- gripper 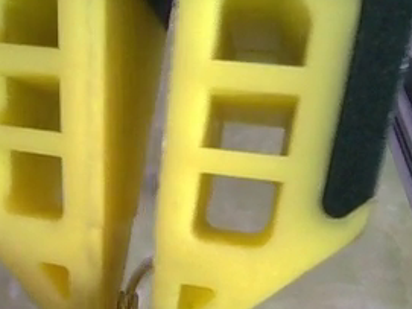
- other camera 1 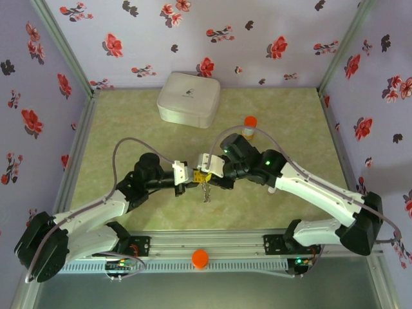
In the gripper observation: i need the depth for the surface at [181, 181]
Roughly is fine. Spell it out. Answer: Seventy-four millimetres
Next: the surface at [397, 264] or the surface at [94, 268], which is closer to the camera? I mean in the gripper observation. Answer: The surface at [94, 268]
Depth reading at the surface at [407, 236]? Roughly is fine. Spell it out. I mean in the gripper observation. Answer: Three hundred seventy-two millimetres
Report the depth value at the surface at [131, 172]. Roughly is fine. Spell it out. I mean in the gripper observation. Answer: Ninety-eight millimetres
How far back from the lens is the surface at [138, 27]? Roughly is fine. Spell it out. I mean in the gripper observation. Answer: Ninety-one millimetres
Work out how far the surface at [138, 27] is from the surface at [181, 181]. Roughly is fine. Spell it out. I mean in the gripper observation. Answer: Twenty-nine millimetres
